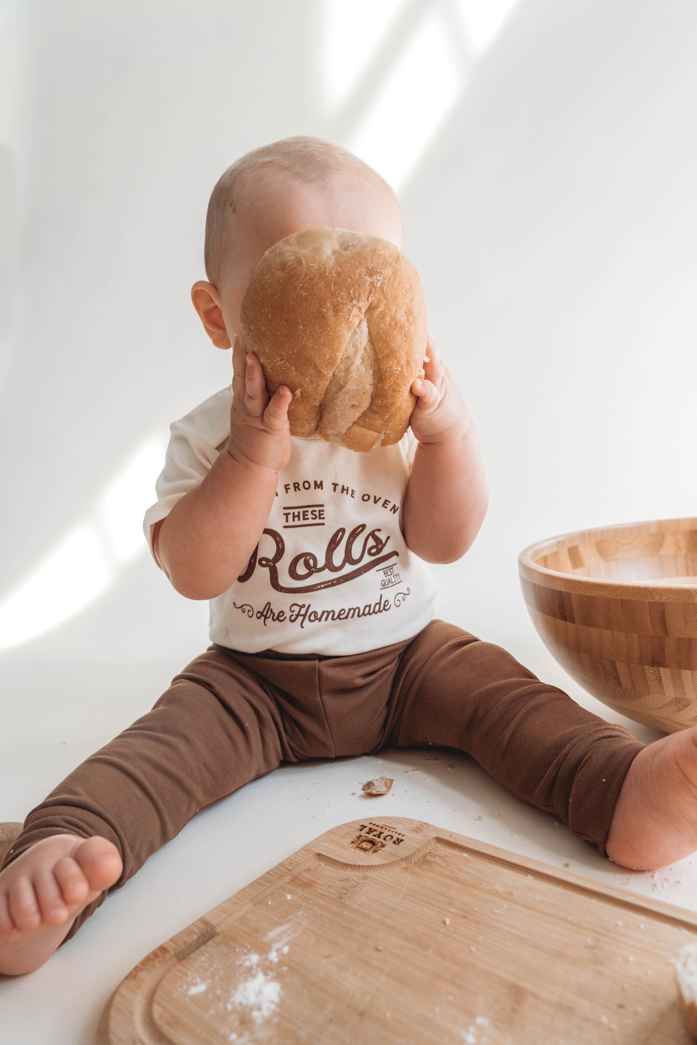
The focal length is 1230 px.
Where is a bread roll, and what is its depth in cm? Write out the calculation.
Pixel: (339, 333)
Endpoints: (305, 229), (372, 446)
Apparent size = sqrt((372 - 305)^2 + (446 - 229)^2) = 227 px
True size ≈ 12.4 cm
Distance = focal length * true size / apparent size = 1230 * 12.4 / 227 = 67.2 cm
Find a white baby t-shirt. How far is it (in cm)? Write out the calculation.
Pixel: (311, 544)
Endpoints: (175, 423), (415, 634)
Apparent size = sqrt((415 - 175)^2 + (634 - 423)^2) = 320 px
True size ≈ 21.4 cm
Distance = focal length * true size / apparent size = 1230 * 21.4 / 320 = 82.3 cm
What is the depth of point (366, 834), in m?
0.666
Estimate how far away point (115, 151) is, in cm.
115.9
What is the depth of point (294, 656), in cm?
81.5
